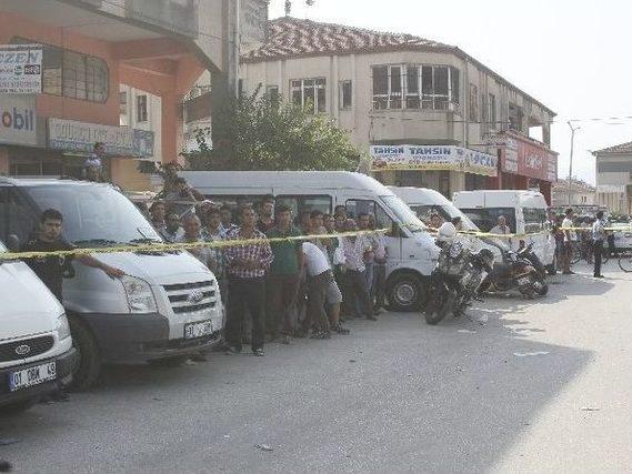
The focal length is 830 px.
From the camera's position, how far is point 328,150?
20461mm

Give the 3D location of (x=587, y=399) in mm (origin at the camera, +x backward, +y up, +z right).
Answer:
(-7401, -1443, 2411)

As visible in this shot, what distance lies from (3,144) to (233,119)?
17.7 ft

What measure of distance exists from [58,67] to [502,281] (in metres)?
11.6

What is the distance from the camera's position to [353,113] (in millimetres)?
35345

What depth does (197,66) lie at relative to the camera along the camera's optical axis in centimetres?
2366

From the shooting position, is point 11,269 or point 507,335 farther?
point 507,335

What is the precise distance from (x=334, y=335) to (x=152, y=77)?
1470 cm

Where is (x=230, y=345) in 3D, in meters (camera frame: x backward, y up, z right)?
(-10.02, -1.32, -1.04)

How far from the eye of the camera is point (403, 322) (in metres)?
13.0

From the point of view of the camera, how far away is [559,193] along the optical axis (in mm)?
80281

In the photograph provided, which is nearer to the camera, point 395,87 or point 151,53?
point 151,53

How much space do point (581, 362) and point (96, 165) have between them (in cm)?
726

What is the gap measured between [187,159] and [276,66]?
675 inches

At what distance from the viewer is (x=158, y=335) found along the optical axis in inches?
303

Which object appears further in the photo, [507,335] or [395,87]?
[395,87]

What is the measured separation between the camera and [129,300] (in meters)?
7.69

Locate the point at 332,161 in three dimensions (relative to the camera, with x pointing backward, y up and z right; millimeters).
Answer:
(-20697, 1889, 416)

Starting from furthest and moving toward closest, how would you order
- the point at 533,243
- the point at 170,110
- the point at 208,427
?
the point at 170,110
the point at 533,243
the point at 208,427

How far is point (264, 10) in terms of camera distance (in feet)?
77.5

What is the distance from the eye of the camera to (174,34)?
1938 centimetres

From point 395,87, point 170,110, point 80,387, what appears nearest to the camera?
point 80,387

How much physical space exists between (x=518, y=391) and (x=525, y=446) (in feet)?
6.28
